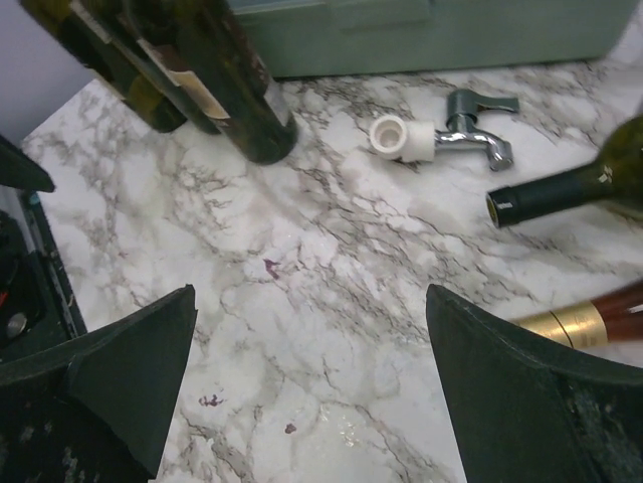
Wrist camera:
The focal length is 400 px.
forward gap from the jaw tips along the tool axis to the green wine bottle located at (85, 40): 0.344 meters
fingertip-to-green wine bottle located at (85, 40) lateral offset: 0.241 meters left
